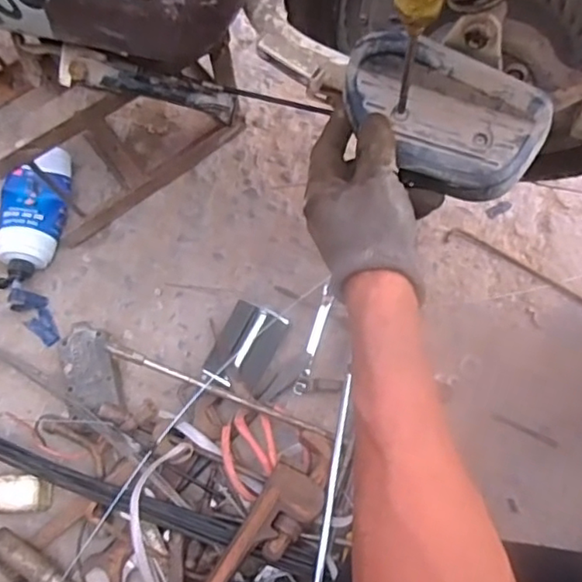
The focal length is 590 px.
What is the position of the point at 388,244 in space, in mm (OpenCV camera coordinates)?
(63, -30, 382)

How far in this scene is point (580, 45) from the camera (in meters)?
0.445

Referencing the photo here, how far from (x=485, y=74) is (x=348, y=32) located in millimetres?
170

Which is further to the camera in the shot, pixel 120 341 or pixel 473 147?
pixel 120 341

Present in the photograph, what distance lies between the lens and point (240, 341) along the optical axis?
2.315 ft

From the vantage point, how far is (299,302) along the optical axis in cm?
73.8

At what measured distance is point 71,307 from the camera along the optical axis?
753mm

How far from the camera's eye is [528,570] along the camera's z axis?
38.5cm

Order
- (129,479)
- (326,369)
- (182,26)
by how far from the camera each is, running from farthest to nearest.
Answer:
(326,369) → (129,479) → (182,26)

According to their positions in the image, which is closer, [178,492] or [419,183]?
[419,183]

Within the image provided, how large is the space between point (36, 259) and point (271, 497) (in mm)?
408

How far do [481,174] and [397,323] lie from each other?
4.90 inches

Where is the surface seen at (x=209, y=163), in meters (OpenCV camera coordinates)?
(-0.112, -0.174, 0.812)

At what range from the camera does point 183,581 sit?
60.3 cm

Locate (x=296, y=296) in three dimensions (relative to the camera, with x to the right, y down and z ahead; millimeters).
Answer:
(6, 6, 745)

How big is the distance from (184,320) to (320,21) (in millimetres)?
385

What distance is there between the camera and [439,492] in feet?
1.124

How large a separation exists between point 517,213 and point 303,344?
0.329 metres

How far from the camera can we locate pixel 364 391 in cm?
36.7

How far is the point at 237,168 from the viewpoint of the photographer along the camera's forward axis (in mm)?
811

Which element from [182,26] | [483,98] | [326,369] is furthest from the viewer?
[326,369]

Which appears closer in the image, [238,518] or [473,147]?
[473,147]

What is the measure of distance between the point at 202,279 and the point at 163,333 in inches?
3.27
